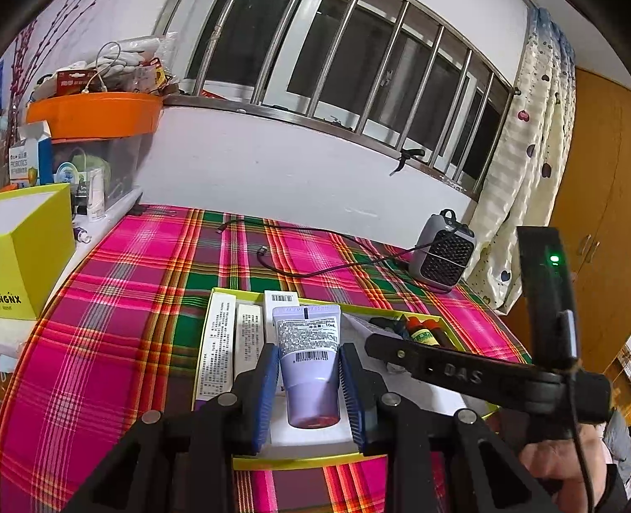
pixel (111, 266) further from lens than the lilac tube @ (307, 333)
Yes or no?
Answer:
yes
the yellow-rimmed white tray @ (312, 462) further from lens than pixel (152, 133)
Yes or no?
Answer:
no
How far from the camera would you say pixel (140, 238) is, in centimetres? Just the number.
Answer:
31.1
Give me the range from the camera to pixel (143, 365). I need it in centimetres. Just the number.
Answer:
15.7
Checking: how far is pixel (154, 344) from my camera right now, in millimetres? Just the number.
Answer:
178
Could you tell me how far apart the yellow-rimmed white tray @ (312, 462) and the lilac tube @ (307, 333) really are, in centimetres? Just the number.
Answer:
8.7
